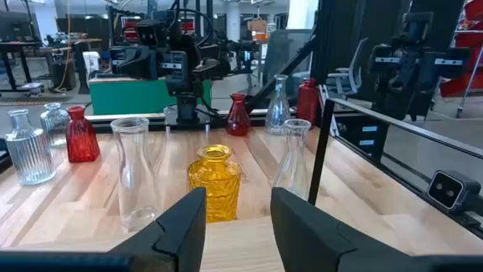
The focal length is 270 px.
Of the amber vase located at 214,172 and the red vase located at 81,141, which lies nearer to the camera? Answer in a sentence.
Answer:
For the amber vase located at 214,172 versus the red vase located at 81,141, closer to the camera is the amber vase.
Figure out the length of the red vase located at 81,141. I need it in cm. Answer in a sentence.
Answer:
The true length of the red vase located at 81,141, not its pixel size, is 11.3 cm.
